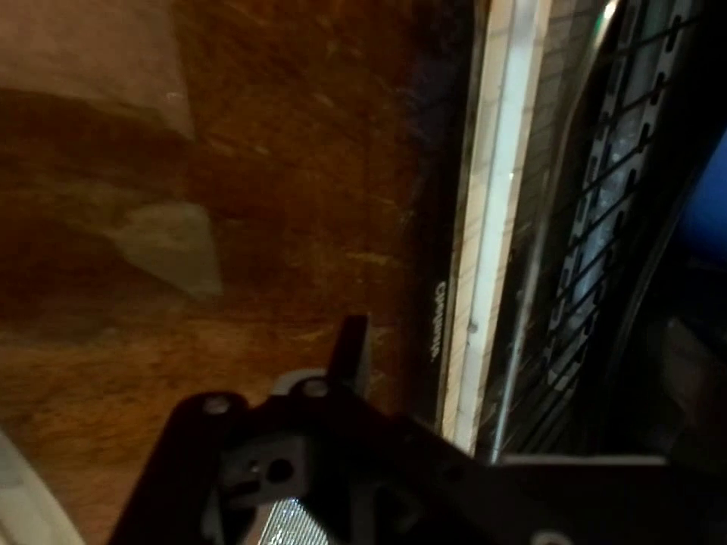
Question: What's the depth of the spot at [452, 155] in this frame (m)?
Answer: It's roughly 0.227 metres from the lens.

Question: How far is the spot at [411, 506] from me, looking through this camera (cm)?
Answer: Its depth is about 8.2 centimetres.

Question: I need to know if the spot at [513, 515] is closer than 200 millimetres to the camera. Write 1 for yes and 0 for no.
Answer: 1

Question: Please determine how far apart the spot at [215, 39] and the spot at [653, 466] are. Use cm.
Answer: approx 12.7 centimetres

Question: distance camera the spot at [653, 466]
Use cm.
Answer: The spot at [653, 466] sits about 9.1 centimetres away.

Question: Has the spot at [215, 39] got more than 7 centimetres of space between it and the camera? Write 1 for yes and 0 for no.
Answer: 1

